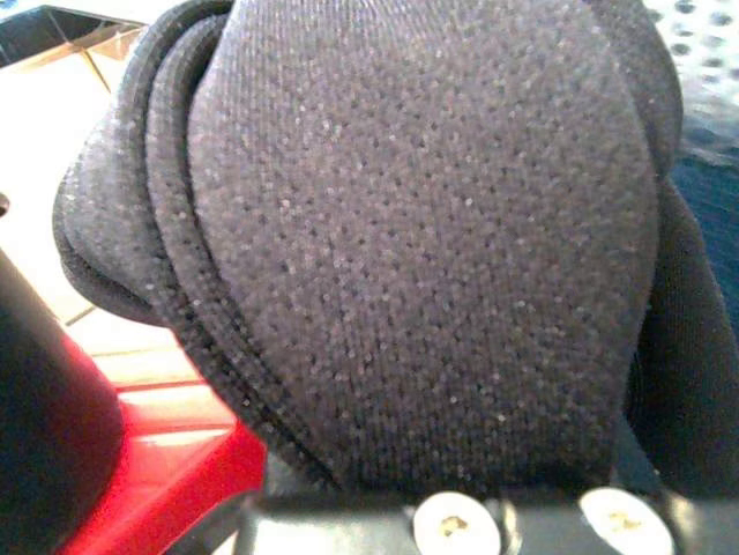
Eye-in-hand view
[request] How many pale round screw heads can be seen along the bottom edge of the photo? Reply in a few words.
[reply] Two screw heads
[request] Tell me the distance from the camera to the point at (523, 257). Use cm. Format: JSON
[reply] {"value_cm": 5.7}
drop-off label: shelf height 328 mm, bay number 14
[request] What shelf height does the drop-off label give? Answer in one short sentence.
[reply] The label gives a shelf height of 328 mm.
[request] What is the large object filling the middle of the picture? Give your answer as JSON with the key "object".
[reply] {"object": "dark grey fabric item"}
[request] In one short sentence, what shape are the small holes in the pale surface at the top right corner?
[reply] The small holes are round.
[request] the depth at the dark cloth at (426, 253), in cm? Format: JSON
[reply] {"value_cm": 5.6}
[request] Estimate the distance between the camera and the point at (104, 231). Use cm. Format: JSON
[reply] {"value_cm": 6.6}
